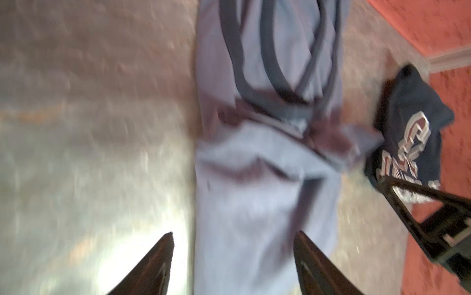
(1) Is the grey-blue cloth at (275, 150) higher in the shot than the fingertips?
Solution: Yes.
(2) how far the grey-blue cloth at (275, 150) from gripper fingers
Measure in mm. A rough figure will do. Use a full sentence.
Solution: The gap between the jaw tips and the grey-blue cloth is about 97 millimeters.
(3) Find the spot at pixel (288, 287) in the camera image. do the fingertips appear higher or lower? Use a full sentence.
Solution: The fingertips are higher in the camera image.
